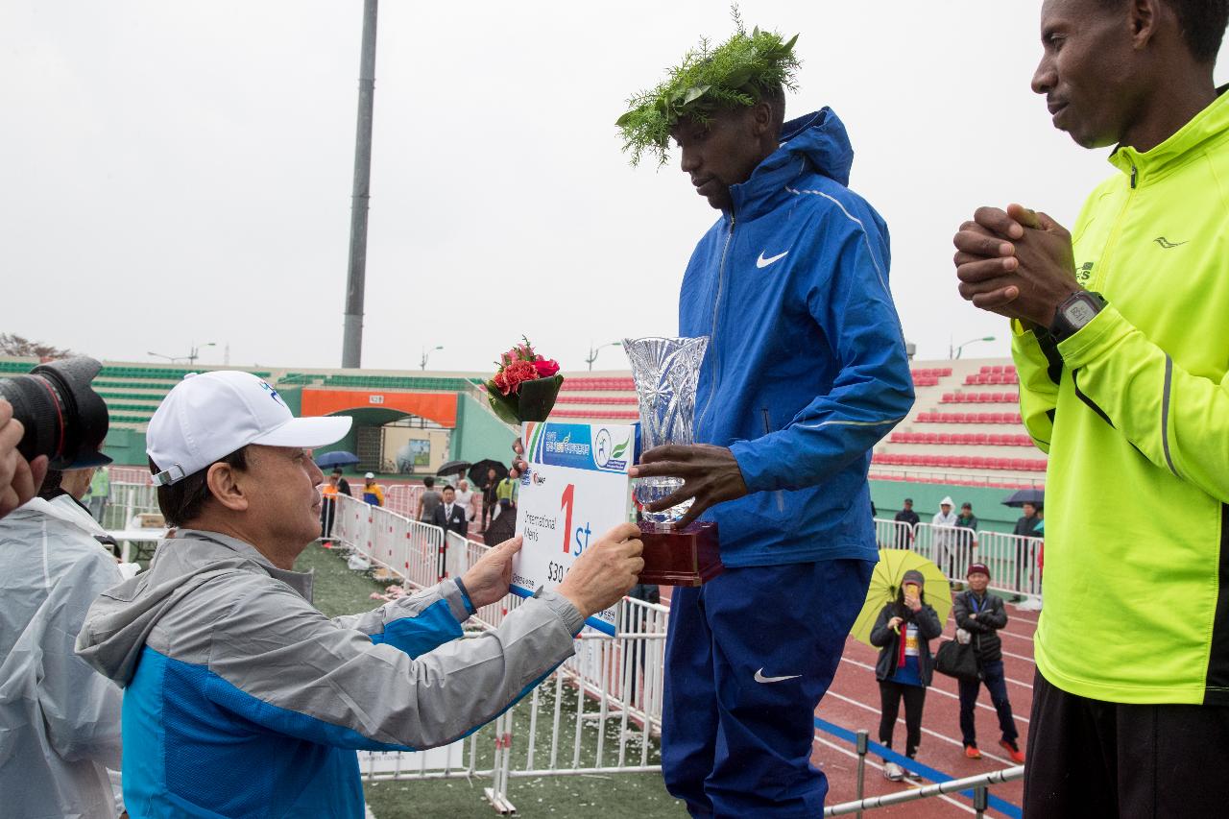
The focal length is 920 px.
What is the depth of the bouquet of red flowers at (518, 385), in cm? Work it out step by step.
Opposite edges: (543, 355), (503, 420)
Physical span ≈ 21.5 cm
Apparent span = √((543 − 503)² + (420 − 355)²) = 76 px
Depth = focal length × physical span ÷ apparent span = 920 × 21.5 ÷ 76 = 260.3 cm
